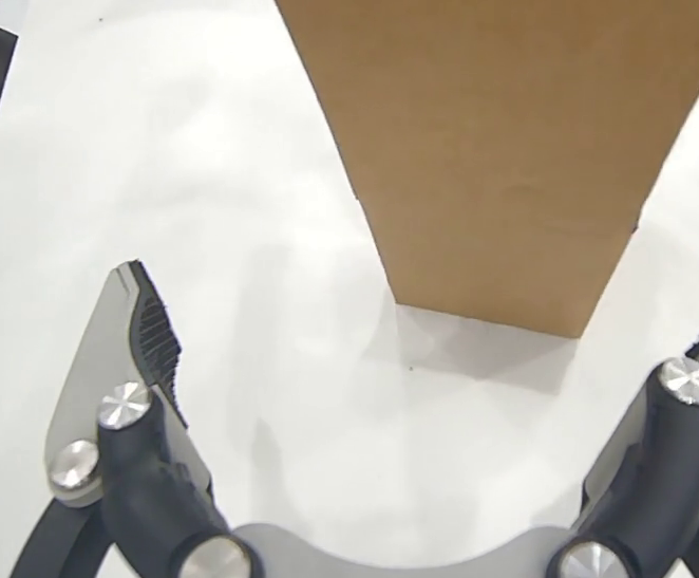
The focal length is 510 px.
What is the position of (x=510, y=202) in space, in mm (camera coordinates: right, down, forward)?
(43, -24, 137)

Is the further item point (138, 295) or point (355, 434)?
point (355, 434)

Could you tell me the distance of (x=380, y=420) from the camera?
211 mm

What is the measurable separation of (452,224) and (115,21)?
353mm

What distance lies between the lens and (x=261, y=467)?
215 mm

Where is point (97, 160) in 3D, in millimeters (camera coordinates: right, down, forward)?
(-151, -76, 313)

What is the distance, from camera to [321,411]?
0.22m

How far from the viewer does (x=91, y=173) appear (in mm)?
309

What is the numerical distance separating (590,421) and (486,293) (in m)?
0.07

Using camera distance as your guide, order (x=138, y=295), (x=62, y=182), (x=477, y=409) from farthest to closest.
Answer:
(x=62, y=182), (x=477, y=409), (x=138, y=295)

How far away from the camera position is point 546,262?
0.16 meters

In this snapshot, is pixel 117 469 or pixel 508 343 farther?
pixel 508 343

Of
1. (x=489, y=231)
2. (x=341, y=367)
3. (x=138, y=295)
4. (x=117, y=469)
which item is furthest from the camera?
(x=341, y=367)

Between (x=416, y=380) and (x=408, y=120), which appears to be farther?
(x=416, y=380)

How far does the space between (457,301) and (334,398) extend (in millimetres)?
65

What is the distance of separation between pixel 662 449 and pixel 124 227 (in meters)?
0.28

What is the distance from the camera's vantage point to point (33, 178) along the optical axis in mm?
317

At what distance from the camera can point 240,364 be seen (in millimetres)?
237

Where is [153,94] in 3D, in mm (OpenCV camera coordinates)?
(-129, -124, 331)

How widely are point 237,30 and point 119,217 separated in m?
0.16

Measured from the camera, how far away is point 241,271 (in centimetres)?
25.8

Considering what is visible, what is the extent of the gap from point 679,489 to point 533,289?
0.12m

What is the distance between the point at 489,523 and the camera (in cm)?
18.5
